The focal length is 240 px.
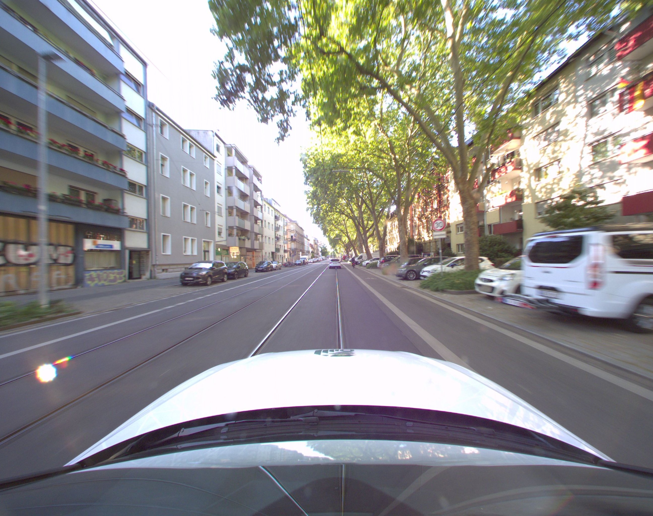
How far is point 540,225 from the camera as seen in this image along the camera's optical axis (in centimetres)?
2024

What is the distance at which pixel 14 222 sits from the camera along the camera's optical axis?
11.6 m

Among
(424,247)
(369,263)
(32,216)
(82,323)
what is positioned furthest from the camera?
(424,247)

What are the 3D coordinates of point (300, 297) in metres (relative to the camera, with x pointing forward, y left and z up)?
(9.31, 1.18, -1.56)

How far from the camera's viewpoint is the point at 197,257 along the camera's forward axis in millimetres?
26402

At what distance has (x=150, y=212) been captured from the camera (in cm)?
1983

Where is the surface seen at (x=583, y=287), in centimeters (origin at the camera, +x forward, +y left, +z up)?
(480, -496, -60)

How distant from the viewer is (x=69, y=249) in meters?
14.0

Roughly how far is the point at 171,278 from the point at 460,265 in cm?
2182

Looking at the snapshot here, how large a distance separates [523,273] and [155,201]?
24605mm

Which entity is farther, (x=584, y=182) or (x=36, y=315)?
(x=584, y=182)

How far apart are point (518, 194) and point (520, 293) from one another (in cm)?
2118

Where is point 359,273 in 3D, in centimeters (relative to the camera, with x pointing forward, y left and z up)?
(2246, -261, -157)

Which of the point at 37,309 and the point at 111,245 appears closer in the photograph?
the point at 37,309

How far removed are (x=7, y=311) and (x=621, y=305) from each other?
47.7 feet

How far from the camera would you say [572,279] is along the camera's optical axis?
16.2 ft

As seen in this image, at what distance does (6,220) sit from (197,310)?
39.3 ft

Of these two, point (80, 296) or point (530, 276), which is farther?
point (80, 296)

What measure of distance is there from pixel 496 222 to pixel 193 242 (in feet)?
106

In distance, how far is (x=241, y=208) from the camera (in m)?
35.9

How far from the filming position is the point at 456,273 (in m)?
11.0

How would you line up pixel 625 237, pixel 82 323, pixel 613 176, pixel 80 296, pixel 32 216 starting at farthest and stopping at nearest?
pixel 613 176 → pixel 32 216 → pixel 80 296 → pixel 82 323 → pixel 625 237

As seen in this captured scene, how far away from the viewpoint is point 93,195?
17.2m
